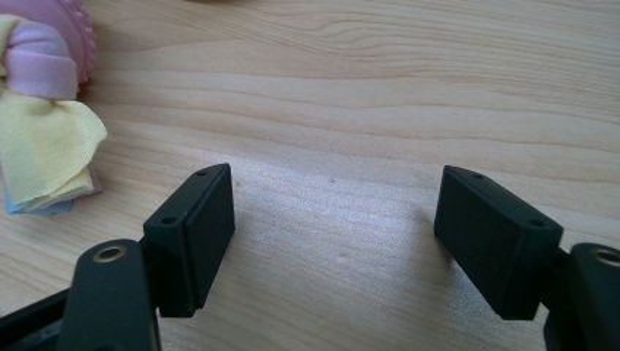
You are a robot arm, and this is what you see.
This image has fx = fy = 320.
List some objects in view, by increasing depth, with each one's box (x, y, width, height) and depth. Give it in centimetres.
purple cloth: [3, 22, 75, 77], 8.9 cm
yellow cloth: [0, 15, 107, 196], 8.9 cm
blue cloth: [4, 190, 69, 25], 10.3 cm

